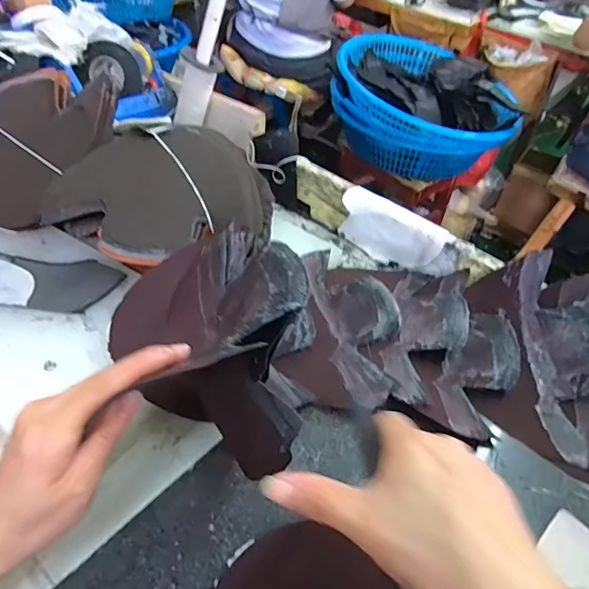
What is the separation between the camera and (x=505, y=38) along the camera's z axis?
135.2 cm

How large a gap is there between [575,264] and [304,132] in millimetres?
1241

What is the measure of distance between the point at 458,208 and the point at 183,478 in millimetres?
1521

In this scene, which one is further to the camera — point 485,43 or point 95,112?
point 485,43

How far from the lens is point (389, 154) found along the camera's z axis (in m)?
1.261

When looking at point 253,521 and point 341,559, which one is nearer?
point 341,559

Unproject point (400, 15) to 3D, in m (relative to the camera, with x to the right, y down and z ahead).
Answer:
(0.330, -0.864, 1.450)

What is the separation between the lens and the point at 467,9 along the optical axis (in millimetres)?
1436

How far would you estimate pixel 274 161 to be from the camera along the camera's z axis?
25.97 inches

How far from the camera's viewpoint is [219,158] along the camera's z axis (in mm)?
542

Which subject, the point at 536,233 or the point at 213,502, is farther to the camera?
the point at 536,233

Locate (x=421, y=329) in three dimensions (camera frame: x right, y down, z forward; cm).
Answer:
(13.2, 3.7, 48.6)

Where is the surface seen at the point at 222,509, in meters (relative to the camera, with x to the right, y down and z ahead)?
(-0.056, 0.167, 0.363)

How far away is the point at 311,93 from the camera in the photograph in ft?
5.101

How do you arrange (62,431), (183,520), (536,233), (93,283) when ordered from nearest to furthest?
(62,431) < (183,520) < (93,283) < (536,233)

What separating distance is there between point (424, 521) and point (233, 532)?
0.642ft

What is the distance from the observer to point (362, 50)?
1332 millimetres

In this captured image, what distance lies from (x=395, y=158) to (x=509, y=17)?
0.590 m

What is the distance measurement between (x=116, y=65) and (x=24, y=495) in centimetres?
67.6

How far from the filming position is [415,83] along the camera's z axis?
4.330ft

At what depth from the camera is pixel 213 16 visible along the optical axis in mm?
621

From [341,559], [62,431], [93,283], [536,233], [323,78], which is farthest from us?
[323,78]

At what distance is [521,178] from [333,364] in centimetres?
155.9
